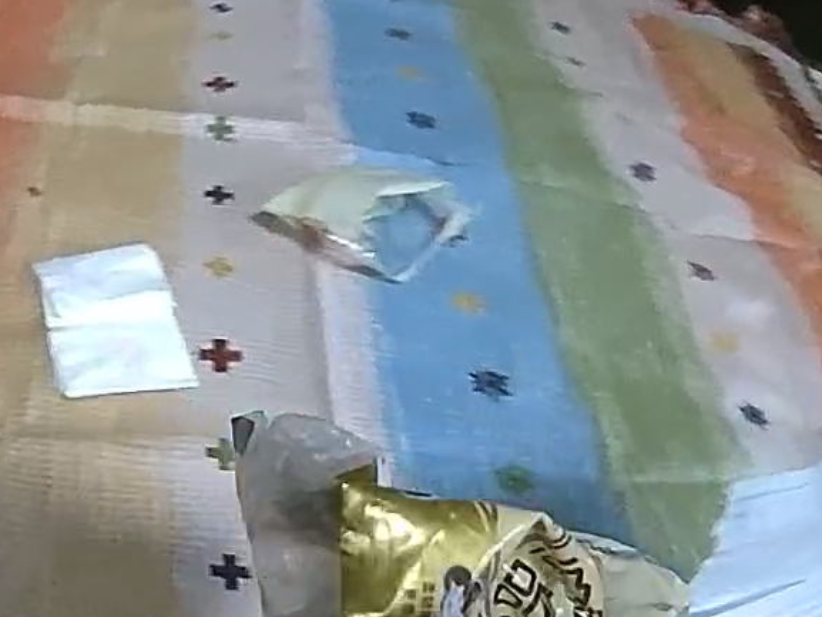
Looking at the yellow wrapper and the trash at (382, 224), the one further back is the trash.
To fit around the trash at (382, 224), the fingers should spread 0.104 meters.
